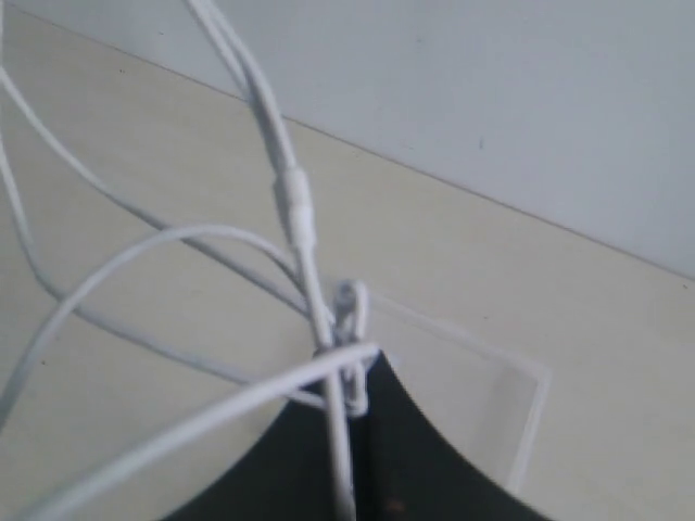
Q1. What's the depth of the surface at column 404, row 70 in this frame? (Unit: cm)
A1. 32.1 cm

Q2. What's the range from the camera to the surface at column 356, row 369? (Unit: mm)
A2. 104 mm

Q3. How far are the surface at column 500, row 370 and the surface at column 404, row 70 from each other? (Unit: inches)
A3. 7.3 in

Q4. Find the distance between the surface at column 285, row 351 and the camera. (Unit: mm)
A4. 313 mm

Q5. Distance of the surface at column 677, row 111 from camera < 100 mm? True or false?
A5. false

